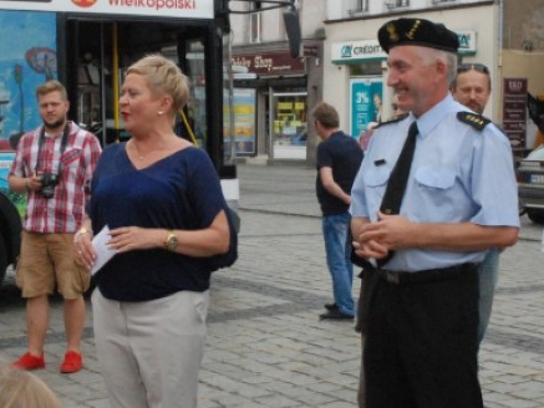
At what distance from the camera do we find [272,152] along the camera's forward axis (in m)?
40.9

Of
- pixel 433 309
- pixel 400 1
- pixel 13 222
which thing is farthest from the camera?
pixel 400 1

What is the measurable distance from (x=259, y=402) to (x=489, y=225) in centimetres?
314

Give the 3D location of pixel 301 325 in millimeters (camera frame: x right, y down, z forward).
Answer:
(232, 940, 8922)

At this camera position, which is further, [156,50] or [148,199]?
[156,50]

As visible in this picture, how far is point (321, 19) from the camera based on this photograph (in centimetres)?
3804

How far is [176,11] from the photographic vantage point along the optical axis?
417 inches

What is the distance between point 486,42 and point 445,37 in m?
29.3

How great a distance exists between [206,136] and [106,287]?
6.79 meters

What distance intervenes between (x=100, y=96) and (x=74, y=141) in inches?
156

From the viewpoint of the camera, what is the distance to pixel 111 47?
11432 mm

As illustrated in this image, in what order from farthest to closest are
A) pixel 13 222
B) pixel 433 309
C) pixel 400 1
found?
pixel 400 1, pixel 13 222, pixel 433 309

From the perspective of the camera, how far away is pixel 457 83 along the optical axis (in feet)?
18.0

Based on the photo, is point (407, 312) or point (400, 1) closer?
point (407, 312)

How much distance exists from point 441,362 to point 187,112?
7701mm

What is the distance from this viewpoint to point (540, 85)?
32.7m

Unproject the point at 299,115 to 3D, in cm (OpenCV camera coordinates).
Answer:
(95, -307, 3973)

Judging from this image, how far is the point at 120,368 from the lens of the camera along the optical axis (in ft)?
13.6

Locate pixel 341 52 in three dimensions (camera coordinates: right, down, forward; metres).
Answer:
(2.23, -4.85, 36.84)

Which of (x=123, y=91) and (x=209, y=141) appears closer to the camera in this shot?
(x=123, y=91)

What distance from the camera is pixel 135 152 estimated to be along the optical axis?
4.20 m

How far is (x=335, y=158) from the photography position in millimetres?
8925

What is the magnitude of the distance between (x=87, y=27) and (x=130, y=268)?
7334 millimetres
